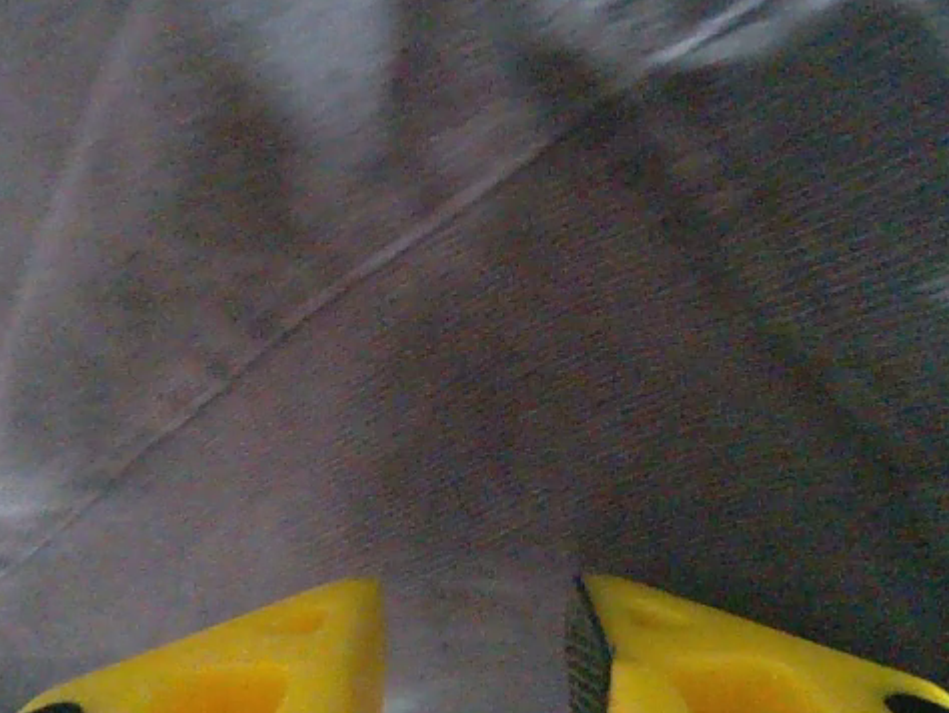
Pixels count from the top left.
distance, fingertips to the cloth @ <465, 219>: 4.7 centimeters
